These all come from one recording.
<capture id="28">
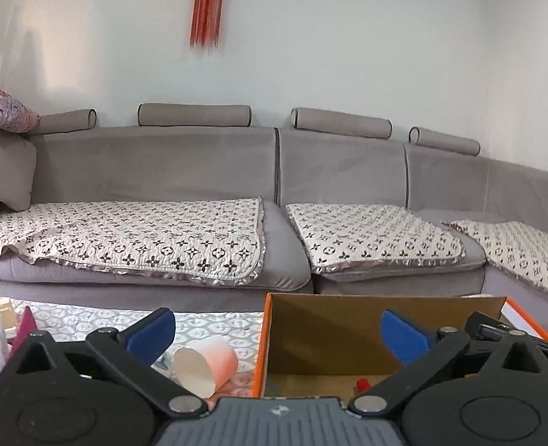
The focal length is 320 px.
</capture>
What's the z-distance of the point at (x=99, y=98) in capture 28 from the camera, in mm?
1104 mm from the camera.

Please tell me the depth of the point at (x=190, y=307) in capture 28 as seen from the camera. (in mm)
651 mm.

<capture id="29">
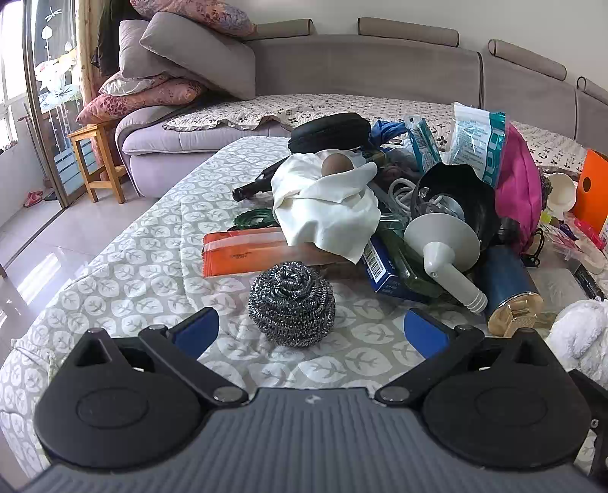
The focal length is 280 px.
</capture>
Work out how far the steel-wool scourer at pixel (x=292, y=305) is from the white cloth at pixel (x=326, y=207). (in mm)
I'd say 74 mm.

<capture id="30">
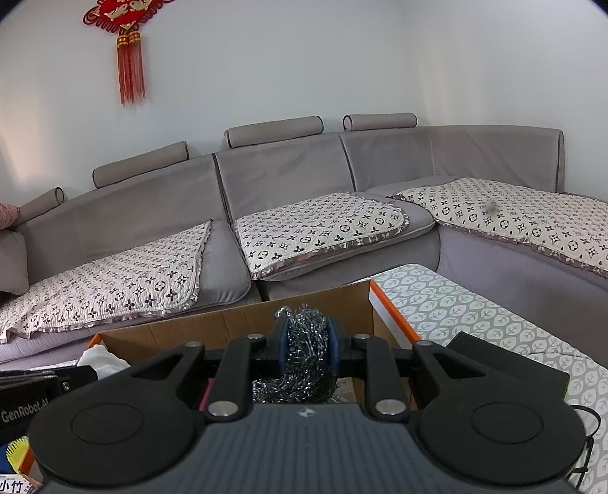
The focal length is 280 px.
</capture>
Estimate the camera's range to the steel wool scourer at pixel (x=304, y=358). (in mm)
That's 110 mm.

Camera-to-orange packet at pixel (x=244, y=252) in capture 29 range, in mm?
Looks like 181 mm.

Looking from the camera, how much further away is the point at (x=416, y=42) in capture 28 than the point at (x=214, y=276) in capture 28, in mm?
Something like 584 mm.

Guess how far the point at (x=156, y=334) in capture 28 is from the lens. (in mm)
About 112 mm.

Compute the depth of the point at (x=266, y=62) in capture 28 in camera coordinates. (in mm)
Looks like 1177 mm.

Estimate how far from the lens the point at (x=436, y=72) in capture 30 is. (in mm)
About 1190 mm from the camera.

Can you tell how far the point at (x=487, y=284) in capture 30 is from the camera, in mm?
Looks like 668 mm.

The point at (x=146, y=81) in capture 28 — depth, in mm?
Looks like 1123 mm.

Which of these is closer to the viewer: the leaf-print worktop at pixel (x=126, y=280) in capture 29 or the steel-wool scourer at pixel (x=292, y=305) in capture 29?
Looks like the steel-wool scourer.

